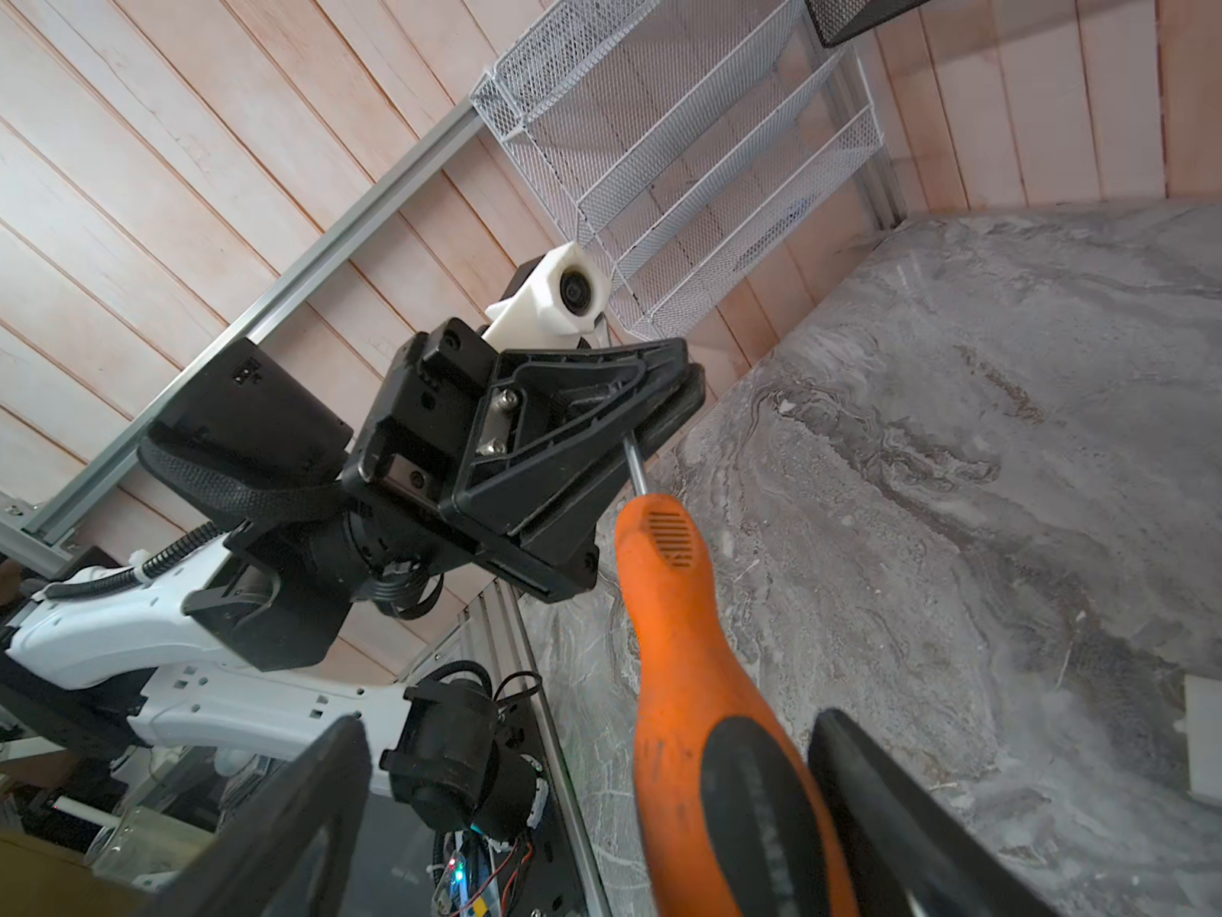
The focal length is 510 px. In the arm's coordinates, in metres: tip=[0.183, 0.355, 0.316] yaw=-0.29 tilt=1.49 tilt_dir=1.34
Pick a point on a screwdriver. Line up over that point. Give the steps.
Screwdriver: pixel (741, 845)
Going straight down, the gripper lands: below the picture
Error right in the picture ~ 0.028 m
Error up in the picture ~ -0.023 m, after correcting for the viewing angle (in raw pixels, the point is above the landing spot)
Picture right, in the arm's axes = (cos(yaw), sin(yaw)) = (cos(-0.29), sin(-0.29)) = (0.958, -0.286)
Picture up, in the arm's axes = (-sin(yaw), cos(yaw)) = (0.286, 0.958)
Move = error right * picture right + error up * picture up = 0.028 * (0.958, -0.286) + (-0.023) * (0.286, 0.958) = (0.020, -0.030) m
New position = tip + move = (0.183, 0.355) + (0.020, -0.030) = (0.203, 0.325) m
Length of the move = sqrt(0.020**2 + (-0.030)**2) = 0.036 m
Lined up to begin with (within 0.02 m)? 0.036 >= 0.02, so no
